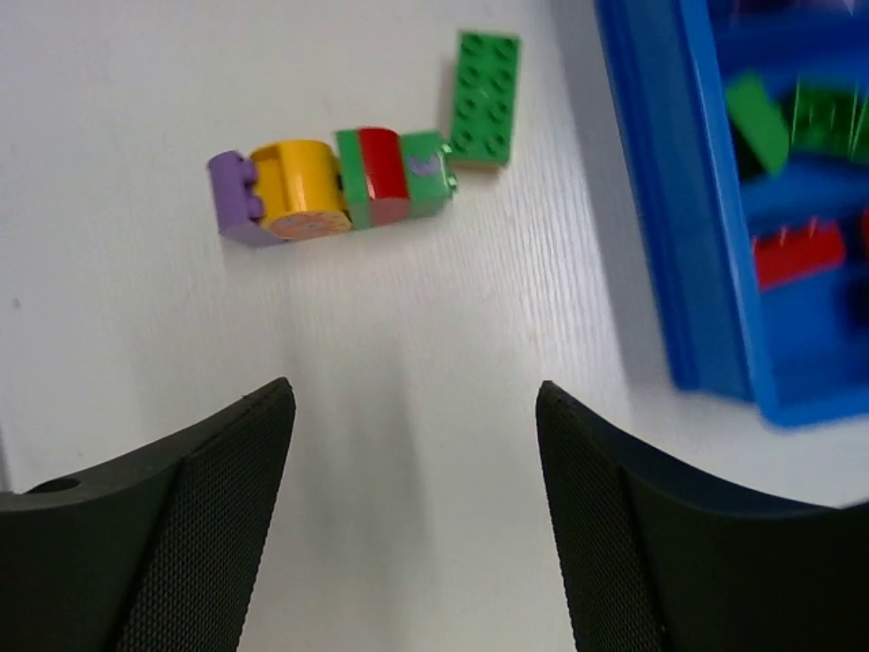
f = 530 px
- If this photo were rotated 180 degrees, would the purple lego seen at (239, 209) end up to the left or right of the green lego seen at (486, 71)?
- right
- Which gripper side, left or right, should face the purple lego seen at (239, 209) for a sideways push, as the camera sees it?
- left
